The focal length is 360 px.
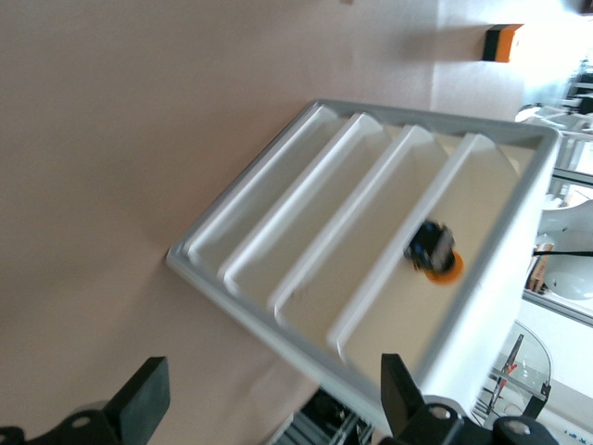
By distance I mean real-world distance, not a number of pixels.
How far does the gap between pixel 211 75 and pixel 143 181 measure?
127 mm

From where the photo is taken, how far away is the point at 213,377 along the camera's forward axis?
513mm

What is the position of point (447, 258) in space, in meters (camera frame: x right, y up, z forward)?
(0.130, -0.028, 0.315)

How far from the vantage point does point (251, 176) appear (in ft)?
1.376

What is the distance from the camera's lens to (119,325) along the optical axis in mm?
373

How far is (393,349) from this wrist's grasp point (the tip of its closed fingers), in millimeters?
186

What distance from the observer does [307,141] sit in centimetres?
45.7

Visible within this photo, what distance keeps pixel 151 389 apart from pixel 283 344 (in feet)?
0.530

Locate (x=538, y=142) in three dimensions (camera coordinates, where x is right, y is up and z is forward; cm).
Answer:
(21.6, 7.6, 32.0)

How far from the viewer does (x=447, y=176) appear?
32.5 centimetres

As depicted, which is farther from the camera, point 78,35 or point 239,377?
point 239,377

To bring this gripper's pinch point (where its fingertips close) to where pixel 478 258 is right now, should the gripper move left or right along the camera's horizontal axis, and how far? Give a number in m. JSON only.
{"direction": "right", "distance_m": 0.144}

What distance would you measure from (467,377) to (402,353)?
6.8 cm

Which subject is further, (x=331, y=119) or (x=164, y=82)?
(x=331, y=119)

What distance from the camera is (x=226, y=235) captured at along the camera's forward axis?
407 millimetres

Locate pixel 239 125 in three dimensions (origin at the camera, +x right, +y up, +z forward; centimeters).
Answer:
(-6.8, 11.5, 40.7)

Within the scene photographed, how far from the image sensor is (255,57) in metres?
0.393

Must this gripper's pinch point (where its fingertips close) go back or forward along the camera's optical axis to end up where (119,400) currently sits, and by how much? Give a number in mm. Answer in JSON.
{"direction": "back", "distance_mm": 48}

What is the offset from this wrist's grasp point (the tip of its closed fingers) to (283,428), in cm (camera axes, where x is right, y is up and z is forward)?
(-2.2, -34.4, 55.3)

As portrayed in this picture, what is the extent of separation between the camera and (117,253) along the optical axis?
0.347m

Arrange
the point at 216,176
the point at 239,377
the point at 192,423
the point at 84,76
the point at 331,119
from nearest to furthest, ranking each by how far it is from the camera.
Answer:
the point at 84,76
the point at 216,176
the point at 331,119
the point at 192,423
the point at 239,377

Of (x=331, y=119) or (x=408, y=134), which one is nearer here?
(x=408, y=134)

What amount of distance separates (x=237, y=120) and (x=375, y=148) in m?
0.163

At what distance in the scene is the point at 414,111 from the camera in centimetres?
38.5

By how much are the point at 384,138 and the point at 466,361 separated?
0.817ft

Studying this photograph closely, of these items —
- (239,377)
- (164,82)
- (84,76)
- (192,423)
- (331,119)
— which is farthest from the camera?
(239,377)

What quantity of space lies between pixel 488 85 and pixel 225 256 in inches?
38.09
